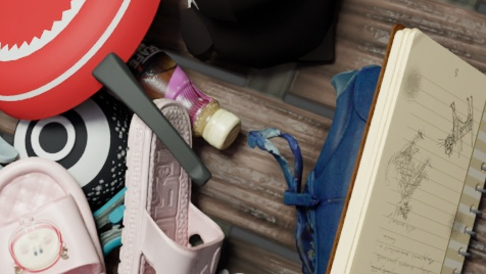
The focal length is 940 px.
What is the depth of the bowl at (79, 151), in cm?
86.6
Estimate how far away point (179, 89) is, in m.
0.816
